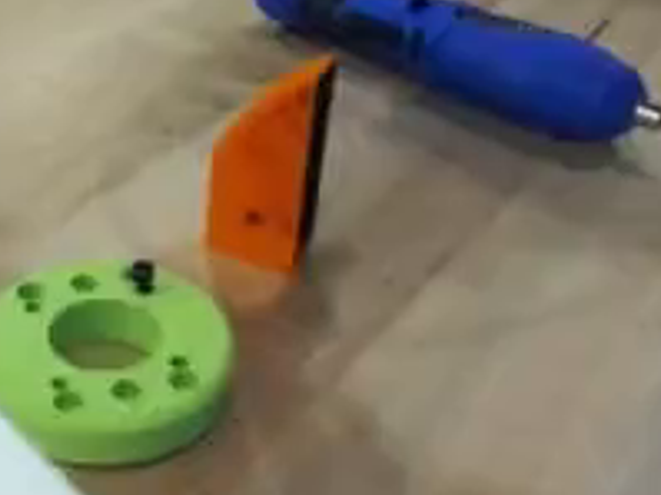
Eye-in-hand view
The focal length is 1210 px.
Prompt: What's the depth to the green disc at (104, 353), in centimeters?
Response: approximately 41.9 centimeters

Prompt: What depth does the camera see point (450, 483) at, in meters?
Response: approximately 0.398 meters

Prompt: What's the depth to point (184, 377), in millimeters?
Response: approximately 398 millimeters

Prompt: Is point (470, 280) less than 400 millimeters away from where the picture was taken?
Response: nope

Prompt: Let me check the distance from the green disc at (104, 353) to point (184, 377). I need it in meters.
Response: approximately 0.038 meters

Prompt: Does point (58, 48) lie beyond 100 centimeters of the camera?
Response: nope

